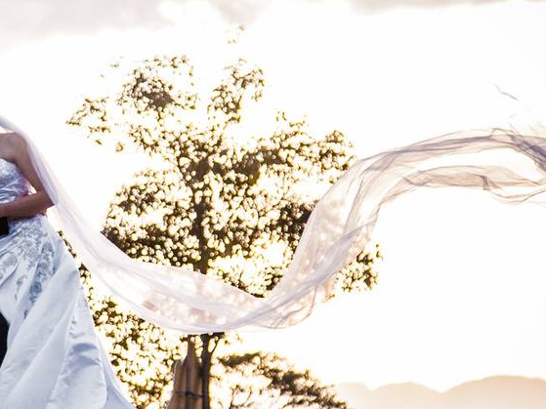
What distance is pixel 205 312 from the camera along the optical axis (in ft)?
25.7

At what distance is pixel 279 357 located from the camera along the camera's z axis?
22.5 meters

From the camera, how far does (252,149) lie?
63.8 ft

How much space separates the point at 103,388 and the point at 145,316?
33.2 inches

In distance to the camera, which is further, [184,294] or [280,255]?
[280,255]

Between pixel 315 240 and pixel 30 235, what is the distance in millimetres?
2673

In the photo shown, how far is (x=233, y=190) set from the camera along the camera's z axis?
19254mm

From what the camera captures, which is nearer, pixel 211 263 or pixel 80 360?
pixel 80 360

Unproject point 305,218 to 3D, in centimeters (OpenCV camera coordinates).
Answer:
(69, 29, 1906)

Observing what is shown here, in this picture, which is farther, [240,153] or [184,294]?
[240,153]

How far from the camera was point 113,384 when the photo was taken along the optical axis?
25.6 ft

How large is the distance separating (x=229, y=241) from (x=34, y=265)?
11076 mm

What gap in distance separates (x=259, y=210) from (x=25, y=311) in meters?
11.7

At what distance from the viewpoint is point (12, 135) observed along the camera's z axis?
8296 millimetres

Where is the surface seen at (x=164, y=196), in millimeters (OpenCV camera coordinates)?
(-2380, -172, 19220)

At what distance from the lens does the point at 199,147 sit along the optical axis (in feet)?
63.7

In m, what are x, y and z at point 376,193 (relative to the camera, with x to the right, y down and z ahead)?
(0.84, -0.09, 7.28)

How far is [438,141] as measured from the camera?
7.37 meters

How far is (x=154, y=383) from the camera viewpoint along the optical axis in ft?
65.2

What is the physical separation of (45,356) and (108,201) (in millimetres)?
11967

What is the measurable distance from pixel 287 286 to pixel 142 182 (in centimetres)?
1230
